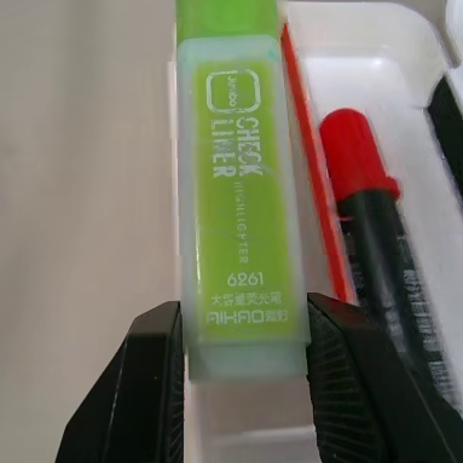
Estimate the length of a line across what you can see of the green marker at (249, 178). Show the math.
True span: about 2.3 cm
Opposite edges: (178, 183), (293, 176)
Span in the image = sqrt((293 - 178)^2 + (183 - 176)^2) = 115 px
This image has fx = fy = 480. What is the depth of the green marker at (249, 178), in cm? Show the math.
Distance = focal length * true span / span in the image = 480 * 2.3 / 115 = 9.6 cm
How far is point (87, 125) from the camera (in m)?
0.154
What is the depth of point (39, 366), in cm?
12.3
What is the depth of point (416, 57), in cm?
17.2
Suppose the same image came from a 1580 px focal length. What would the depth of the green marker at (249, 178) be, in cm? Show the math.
Distance = focal length * true span / span in the image = 1580 * 2.3 / 115 = 31.6 cm
